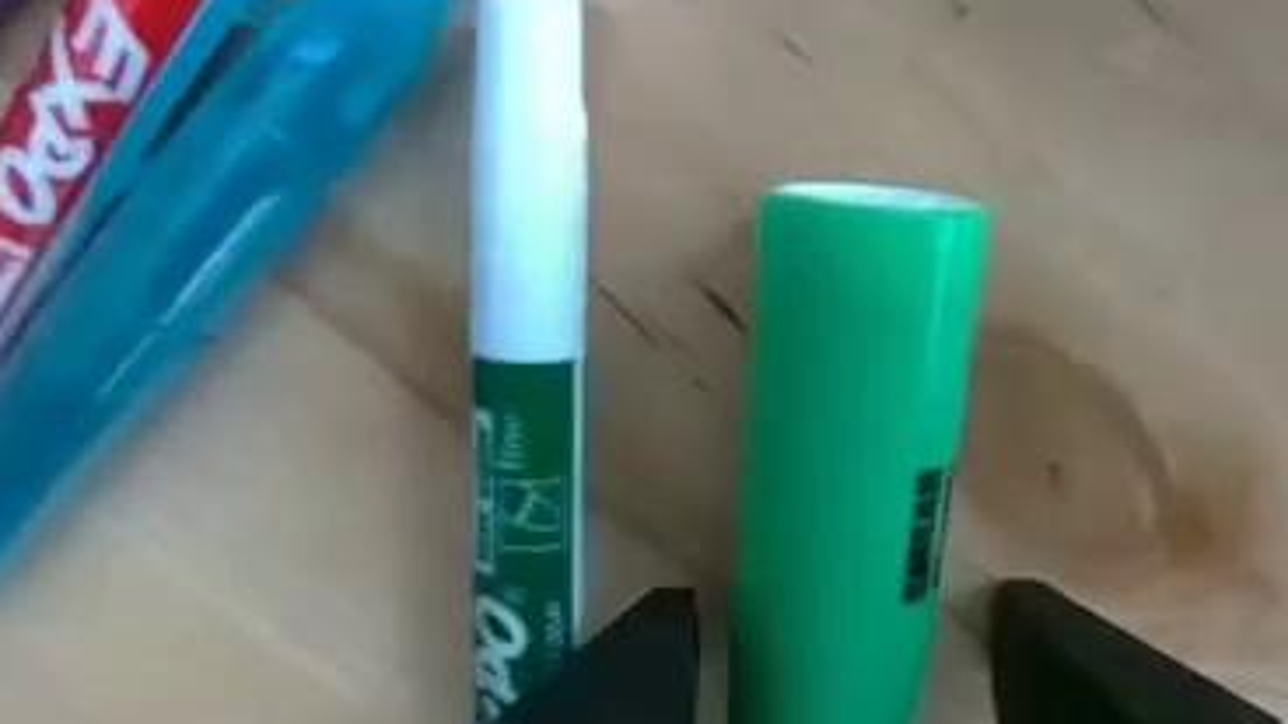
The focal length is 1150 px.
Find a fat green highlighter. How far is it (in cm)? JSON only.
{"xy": [841, 575], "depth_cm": 9.1}
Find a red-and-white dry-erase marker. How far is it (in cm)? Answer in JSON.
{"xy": [26, 173], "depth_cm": 9.0}
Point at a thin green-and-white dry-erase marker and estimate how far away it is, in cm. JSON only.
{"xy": [526, 330], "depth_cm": 9.4}
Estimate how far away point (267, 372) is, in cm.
10.1
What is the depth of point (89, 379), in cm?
9.5
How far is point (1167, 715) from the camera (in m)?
0.08
